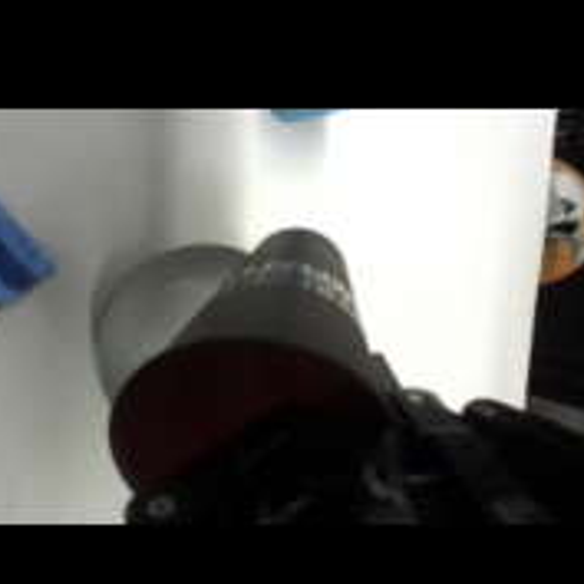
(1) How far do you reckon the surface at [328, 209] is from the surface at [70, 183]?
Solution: About 245 mm.
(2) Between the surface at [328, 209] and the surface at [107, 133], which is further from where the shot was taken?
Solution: The surface at [328, 209].
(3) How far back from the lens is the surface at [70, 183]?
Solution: About 328 mm.
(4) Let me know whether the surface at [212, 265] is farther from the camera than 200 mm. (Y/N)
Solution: Y.
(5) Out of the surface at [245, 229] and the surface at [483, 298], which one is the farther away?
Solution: The surface at [483, 298].
